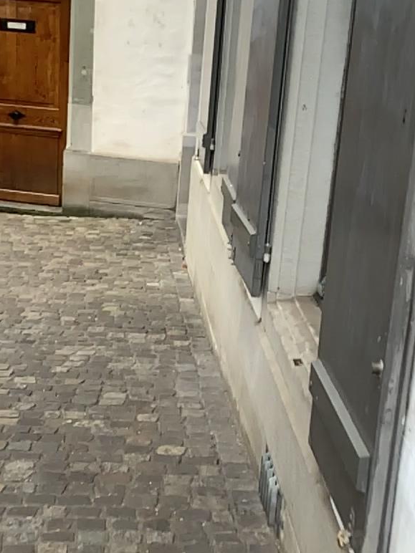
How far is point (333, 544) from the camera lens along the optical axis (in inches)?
103

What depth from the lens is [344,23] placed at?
2.87 m

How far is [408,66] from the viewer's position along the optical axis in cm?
208

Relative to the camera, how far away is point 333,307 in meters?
2.29

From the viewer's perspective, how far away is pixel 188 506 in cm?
350

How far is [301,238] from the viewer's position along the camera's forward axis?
12.2 feet
